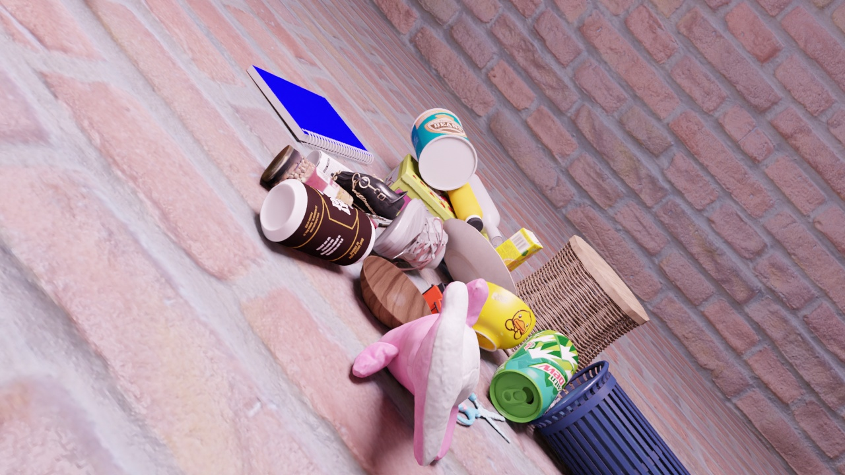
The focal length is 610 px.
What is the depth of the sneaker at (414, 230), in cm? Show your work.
Edges: (421, 201), (374, 253)
Real size across the view ≈ 10.3 cm
Size in pixels = √((421 - 374)² + (253 - 201)²) = 70 px
Distance from the camera = focal length × real size / size in pixels = 610 × 10.3 / 70 = 89.8 cm
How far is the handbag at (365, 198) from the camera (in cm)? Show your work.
Edges: (337, 172), (399, 213)
Real size across the view ≈ 10.1 cm
Size in pixels = √((399 - 337)² + (213 - 172)²) = 74 px
Distance from the camera = focal length × real size / size in pixels = 610 × 10.1 / 74 = 83.3 cm
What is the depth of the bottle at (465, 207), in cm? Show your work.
Edges: (460, 187), (479, 231)
Real size across the view ≈ 8.4 cm
Size in pixels = √((479 - 460)² + (231 - 187)²) = 48 px
Distance from the camera = focal length × real size / size in pixels = 610 × 8.4 / 48 = 106.8 cm
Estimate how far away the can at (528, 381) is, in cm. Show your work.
Edges: (570, 340), (499, 412)
Real size across the view ≈ 14.2 cm
Size in pixels = √((570 - 499)² + (412 - 340)²) = 101 px
Distance from the camera = focal length × real size / size in pixels = 610 × 14.2 / 101 = 85.8 cm
